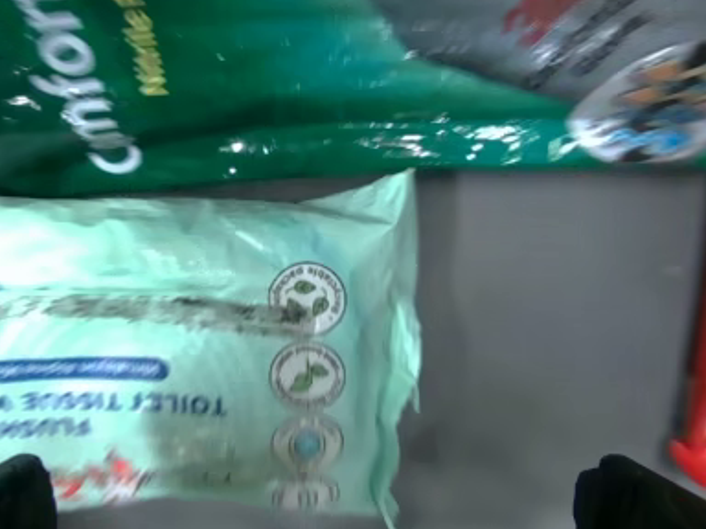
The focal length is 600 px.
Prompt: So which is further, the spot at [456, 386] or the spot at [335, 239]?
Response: spot at [456, 386]

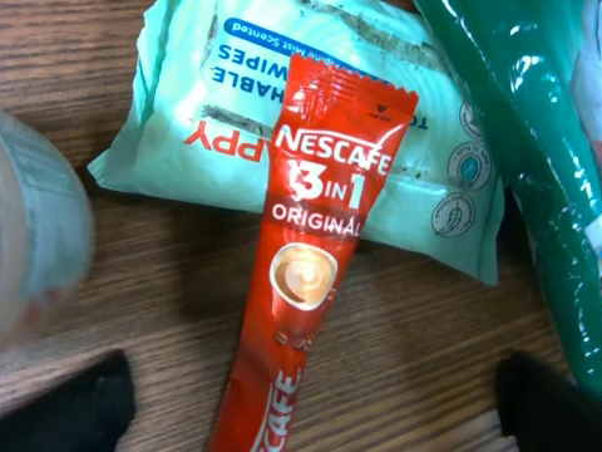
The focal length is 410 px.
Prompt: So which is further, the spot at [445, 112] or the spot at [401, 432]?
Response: spot at [401, 432]

